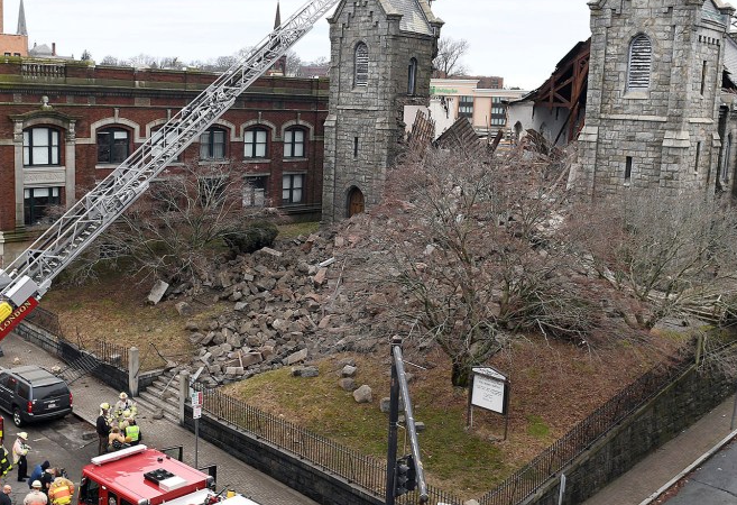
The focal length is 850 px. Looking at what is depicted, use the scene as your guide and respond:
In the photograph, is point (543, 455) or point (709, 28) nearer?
point (543, 455)

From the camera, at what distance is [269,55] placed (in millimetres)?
40476

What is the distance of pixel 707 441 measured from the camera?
27.0m

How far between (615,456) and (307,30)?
26.2 m

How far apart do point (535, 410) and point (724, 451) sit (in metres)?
6.57

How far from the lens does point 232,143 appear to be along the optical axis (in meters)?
45.8

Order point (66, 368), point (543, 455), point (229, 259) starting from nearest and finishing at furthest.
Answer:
point (543, 455)
point (66, 368)
point (229, 259)

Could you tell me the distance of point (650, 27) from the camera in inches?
1362

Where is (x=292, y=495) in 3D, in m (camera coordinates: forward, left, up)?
(22.05, 2.00, -6.35)

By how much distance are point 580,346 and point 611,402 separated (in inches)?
129

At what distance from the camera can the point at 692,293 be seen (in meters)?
27.0

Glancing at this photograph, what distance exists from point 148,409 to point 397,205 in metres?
10.6

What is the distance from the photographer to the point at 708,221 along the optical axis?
29646 millimetres

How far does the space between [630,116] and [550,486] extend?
1952 centimetres

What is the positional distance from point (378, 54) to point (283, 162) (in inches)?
375

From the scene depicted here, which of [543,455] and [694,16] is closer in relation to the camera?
[543,455]

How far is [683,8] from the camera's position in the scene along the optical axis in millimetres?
33531

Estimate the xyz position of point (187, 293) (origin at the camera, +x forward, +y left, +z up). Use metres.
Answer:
(36.38, 7.86, -1.78)

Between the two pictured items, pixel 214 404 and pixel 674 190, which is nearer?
pixel 214 404

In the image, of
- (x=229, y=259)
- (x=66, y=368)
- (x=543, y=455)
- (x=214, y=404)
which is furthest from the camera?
(x=229, y=259)

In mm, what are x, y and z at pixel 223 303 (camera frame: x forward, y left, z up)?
(35604, 6148, -2165)

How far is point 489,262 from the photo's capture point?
946 inches

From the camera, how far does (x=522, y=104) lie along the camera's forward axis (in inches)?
1781
